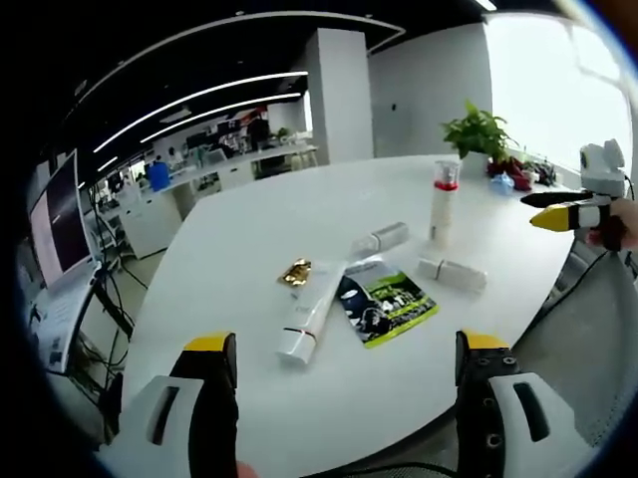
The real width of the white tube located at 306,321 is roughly 0.04 meters.
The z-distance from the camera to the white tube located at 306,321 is 0.24 meters.
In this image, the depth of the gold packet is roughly 0.36 meters.
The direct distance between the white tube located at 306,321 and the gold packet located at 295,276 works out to 0.13 meters.
